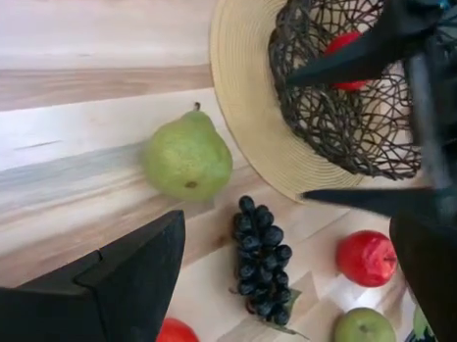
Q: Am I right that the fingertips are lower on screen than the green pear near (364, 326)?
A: No
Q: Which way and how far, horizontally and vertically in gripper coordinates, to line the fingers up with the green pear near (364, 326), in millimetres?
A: 129 millimetres to the right and 287 millimetres down
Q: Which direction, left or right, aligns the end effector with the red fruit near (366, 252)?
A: Right
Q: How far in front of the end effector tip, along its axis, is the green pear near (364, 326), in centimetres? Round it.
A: 23 centimetres
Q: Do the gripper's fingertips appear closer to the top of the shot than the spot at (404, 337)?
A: Yes
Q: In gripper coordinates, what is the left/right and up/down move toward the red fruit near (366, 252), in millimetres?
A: 135 millimetres to the right and 200 millimetres down
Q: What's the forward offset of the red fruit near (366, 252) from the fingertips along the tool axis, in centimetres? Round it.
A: 27 centimetres
